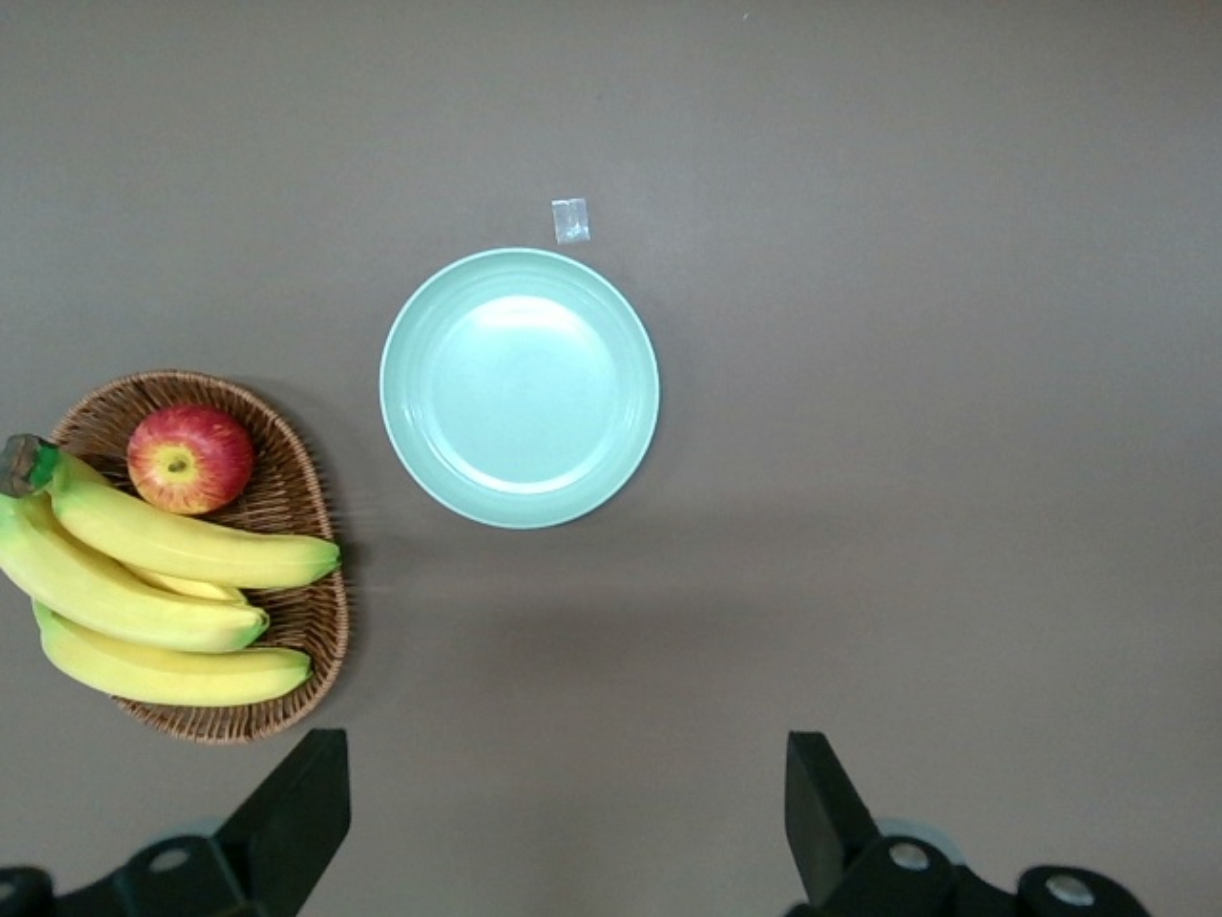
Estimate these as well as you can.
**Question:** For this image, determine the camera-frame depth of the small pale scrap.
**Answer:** 52.9 cm or so.

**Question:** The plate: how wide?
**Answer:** It measures about 19.8 cm.

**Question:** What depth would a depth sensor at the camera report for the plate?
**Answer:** The depth is 54.1 cm.

